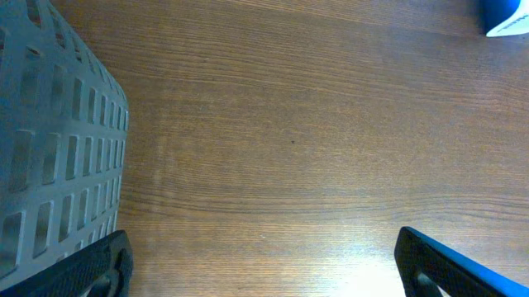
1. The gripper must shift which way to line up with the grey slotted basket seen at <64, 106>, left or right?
Left
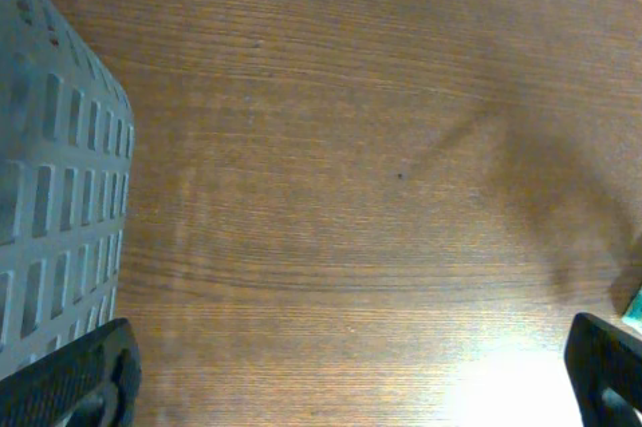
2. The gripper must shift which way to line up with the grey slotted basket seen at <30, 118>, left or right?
Left
